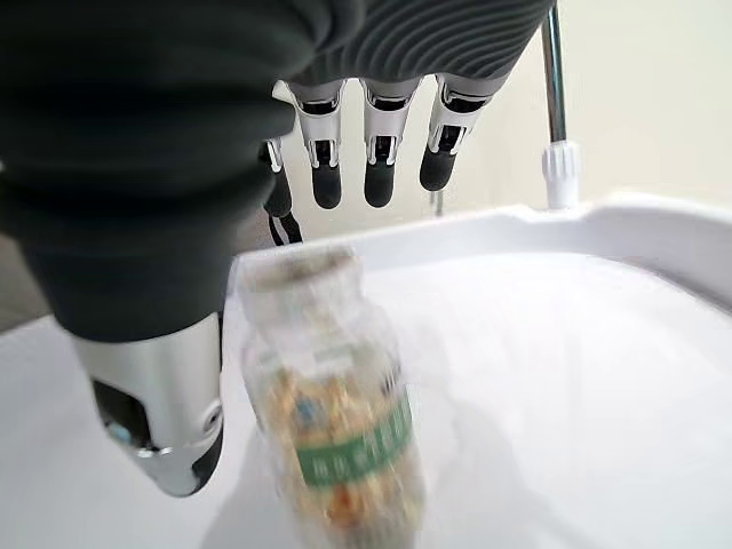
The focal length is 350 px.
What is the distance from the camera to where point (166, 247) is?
1.83 inches

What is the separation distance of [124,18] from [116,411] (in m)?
0.06

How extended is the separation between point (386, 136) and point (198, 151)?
10.2 centimetres

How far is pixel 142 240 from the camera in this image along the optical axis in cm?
4.4

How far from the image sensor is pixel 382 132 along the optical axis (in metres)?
0.13

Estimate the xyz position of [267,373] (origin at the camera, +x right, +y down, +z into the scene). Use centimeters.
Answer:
(-3.1, 3.2, 11.8)

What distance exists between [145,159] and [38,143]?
1.1cm

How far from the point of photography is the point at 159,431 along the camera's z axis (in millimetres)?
61

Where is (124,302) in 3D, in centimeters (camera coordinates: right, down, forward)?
(-3.2, 0.3, 4.8)

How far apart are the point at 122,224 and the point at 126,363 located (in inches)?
0.90

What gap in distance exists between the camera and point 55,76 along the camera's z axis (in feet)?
0.12

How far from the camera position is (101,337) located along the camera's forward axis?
51 mm

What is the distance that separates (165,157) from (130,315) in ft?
0.07

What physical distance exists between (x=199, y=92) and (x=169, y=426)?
5.4 centimetres

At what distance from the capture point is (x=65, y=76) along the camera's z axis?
36 millimetres

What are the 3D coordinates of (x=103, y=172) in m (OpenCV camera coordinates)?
(-0.029, -0.012, 0.040)

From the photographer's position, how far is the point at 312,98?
0.12 meters

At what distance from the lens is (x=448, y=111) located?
11.9 cm
